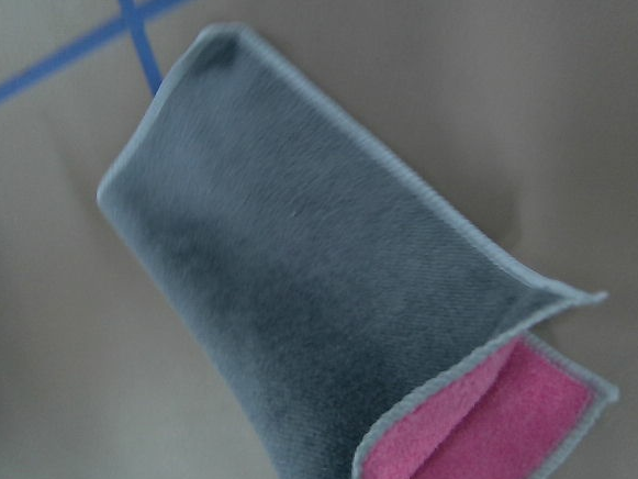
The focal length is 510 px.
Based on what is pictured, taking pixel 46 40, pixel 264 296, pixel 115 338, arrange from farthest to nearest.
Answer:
pixel 115 338 > pixel 46 40 > pixel 264 296

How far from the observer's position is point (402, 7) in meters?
0.197

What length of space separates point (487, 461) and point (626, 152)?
0.131 metres

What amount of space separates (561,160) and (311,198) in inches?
4.18

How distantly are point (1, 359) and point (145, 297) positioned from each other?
201 millimetres

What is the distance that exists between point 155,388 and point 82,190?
0.140m

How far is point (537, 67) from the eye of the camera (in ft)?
0.607

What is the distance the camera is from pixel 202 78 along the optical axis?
251 mm

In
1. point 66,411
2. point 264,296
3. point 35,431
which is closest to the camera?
point 264,296

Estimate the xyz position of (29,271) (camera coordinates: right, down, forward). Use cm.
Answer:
(-20.8, 2.3, 36.1)

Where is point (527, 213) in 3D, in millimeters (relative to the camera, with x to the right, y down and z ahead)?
(83, -10, 203)

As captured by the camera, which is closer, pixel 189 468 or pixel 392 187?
pixel 392 187

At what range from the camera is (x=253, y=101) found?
0.240m

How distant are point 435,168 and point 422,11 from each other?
2.40 inches

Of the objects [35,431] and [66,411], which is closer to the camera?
[66,411]

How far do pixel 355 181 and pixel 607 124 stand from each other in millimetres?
101

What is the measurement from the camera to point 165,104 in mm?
261

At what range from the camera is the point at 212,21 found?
9.10 inches

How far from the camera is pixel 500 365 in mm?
212

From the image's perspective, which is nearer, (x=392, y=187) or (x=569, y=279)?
(x=569, y=279)

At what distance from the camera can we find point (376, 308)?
229mm

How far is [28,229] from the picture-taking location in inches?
13.58

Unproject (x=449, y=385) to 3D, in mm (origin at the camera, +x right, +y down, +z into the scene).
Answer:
(52, 58, 202)
